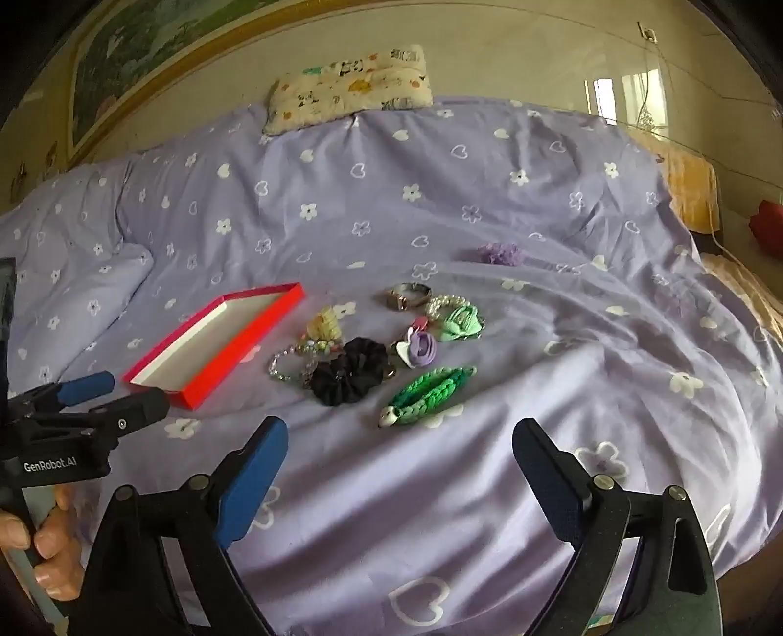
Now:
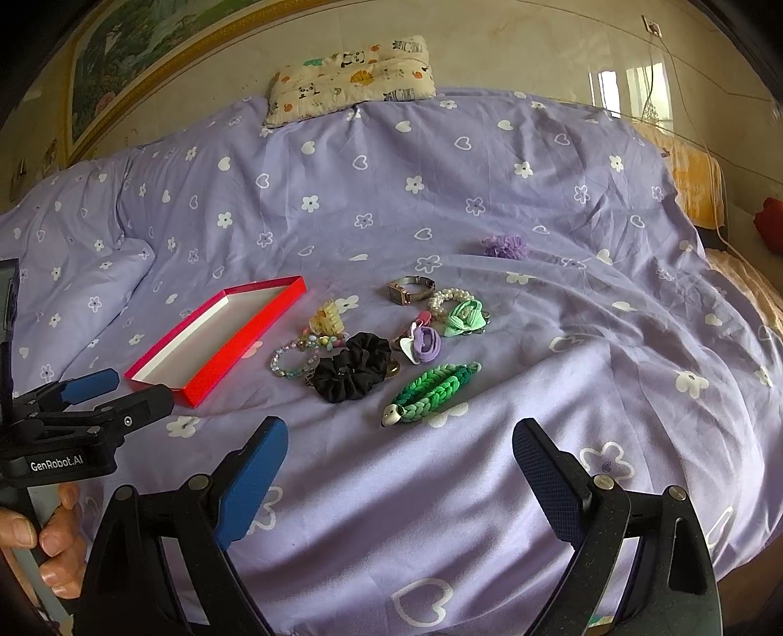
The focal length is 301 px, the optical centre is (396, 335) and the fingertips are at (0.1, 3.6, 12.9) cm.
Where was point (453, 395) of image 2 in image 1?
[448, 397]
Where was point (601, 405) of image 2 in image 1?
[595, 406]
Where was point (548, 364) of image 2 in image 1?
[542, 367]
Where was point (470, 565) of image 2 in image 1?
[466, 563]
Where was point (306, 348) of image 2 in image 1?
[304, 353]
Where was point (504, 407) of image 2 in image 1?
[499, 408]
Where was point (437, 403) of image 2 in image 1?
[433, 405]
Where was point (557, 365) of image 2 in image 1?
[551, 368]
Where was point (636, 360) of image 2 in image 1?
[630, 362]
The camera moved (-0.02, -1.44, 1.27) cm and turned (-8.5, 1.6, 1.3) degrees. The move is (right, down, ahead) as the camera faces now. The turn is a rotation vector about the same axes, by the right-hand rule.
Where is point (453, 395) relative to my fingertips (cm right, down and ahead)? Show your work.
In image 1: (448, 397)
Lens distortion: too large to triangulate
Depth ≈ 22.8 cm
Right of the camera ≈ 4.4 cm
Down from the camera ≈ 4.7 cm
From the fingertips = (right, down, depth) - fingertips = (4.4, 4.7, 22.8) - (0.1, 3.6, 12.9) = (4.3, 1.1, 9.9) cm
If I closed now, would that point be between the fingertips? no
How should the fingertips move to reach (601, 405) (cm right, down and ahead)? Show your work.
In image 1: (595, 406)
Lens distortion: too large to triangulate
Depth ≈ 18.6 cm
Right of the camera ≈ 15.5 cm
Down from the camera ≈ 5.4 cm
From the fingertips = (right, down, depth) - fingertips = (15.5, 5.4, 18.6) - (0.1, 3.6, 12.9) = (15.4, 1.8, 5.7) cm
If I closed now, would that point be between the fingertips? no
